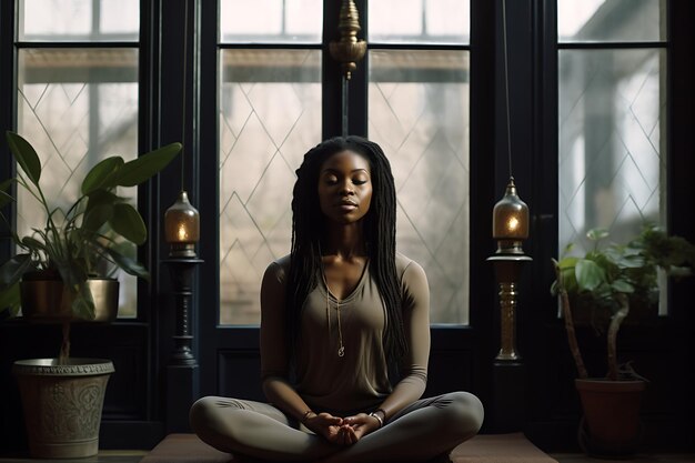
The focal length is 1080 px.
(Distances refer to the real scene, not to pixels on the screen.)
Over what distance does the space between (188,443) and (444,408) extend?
3.99 ft

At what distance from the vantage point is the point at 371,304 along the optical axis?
10.6 ft

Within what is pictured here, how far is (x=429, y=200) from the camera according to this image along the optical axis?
4.37m

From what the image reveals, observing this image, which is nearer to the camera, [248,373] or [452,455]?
[452,455]

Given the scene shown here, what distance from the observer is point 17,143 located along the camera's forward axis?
393cm

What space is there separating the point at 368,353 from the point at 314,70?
1540 millimetres

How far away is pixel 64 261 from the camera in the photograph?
3912 millimetres

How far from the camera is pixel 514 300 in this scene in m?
4.04

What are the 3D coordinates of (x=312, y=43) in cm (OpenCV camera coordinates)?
(-14, -76, 436)

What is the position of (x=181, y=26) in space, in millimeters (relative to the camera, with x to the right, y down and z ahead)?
(-662, -819, 4289)

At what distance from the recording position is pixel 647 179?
4.30 m

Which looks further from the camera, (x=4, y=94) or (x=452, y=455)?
(x=4, y=94)

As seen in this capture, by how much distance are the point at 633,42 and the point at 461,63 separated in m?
0.69

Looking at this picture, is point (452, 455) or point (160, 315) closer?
point (452, 455)

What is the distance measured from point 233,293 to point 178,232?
0.42 m

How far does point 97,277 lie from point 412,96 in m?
1.45

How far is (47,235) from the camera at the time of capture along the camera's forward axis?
403 cm

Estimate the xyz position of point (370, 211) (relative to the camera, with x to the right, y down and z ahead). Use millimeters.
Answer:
(71, -62, 3354)

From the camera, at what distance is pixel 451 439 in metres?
3.00

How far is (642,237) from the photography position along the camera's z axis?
4.01m

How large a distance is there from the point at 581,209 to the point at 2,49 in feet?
7.89
